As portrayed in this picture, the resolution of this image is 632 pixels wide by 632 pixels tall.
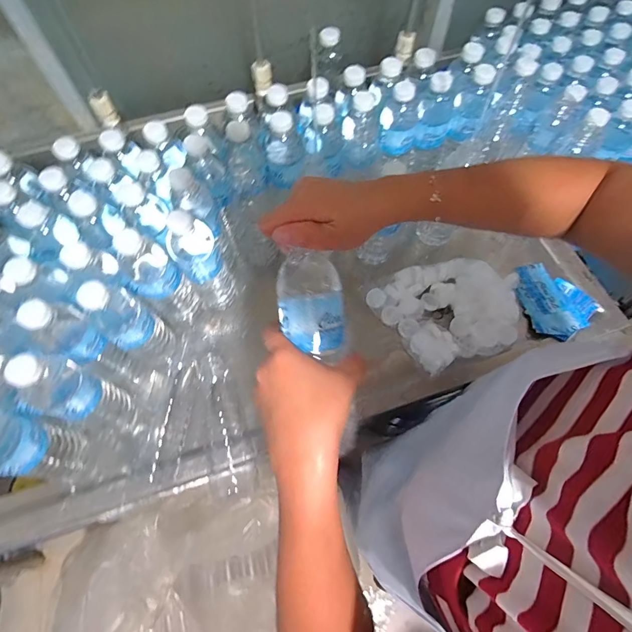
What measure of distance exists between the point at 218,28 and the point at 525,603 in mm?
912

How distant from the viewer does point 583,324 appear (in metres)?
0.587

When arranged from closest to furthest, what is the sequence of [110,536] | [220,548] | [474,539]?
[474,539] → [110,536] → [220,548]

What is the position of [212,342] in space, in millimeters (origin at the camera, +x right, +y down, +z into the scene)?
(-170, 43, 612)

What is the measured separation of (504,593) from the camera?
0.677 ft

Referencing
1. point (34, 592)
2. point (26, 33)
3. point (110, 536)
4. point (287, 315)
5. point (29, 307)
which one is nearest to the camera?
point (287, 315)

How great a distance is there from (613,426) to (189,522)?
0.753 m

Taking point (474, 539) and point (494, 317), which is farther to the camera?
point (494, 317)

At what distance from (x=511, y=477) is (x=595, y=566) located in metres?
0.059

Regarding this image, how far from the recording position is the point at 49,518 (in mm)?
492

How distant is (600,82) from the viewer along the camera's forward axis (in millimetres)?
615

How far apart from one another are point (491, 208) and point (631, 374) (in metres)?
0.184

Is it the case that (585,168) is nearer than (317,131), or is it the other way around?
(585,168)

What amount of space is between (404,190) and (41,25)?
0.665 metres

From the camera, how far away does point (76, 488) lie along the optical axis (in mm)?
511

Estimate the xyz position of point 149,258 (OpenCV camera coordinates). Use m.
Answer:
(-0.221, -0.076, 0.495)

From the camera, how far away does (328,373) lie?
1.016ft

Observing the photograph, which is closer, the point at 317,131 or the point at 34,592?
the point at 317,131

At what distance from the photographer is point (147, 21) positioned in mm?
674

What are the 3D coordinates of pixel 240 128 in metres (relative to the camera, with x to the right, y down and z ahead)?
(-0.111, -0.276, 0.545)

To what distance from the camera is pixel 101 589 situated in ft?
2.211

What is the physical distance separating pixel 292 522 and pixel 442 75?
61.7 centimetres

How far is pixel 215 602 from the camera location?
0.849m
